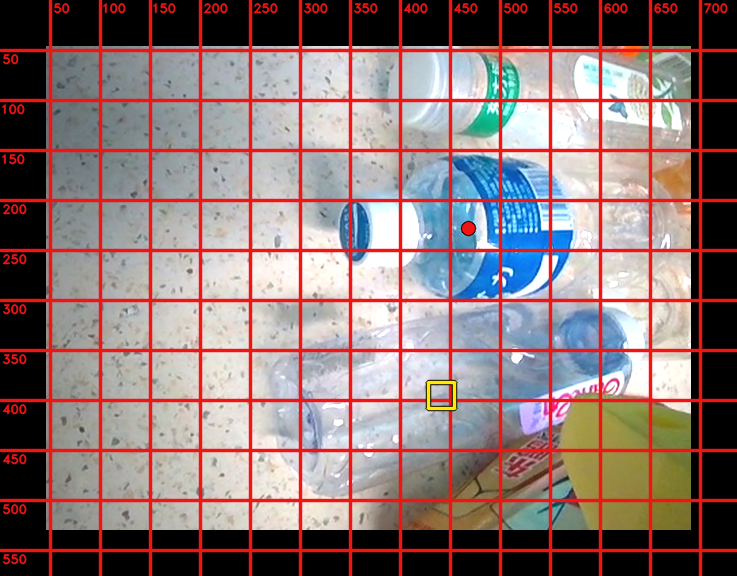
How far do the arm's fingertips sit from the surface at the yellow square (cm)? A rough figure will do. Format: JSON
{"estimate_cm": 12}
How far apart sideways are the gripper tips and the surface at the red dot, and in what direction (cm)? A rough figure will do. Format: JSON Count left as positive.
{"left_cm": -7}
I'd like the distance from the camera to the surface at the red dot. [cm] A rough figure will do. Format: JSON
{"estimate_cm": 21}
